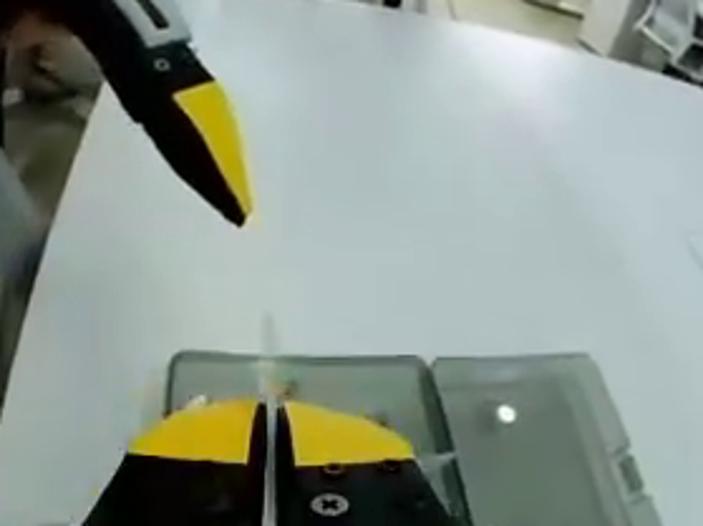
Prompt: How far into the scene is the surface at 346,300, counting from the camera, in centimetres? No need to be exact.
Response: 32 cm or so.

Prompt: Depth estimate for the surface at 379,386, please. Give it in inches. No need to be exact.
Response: About 10 in from the camera.

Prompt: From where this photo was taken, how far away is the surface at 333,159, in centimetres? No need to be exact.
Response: It's 42 cm away.

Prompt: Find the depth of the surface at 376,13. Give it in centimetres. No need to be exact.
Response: Its depth is about 70 cm.

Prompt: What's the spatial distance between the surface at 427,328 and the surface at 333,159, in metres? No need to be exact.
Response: My estimate is 0.17 m.

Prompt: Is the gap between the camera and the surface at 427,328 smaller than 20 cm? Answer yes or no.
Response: no

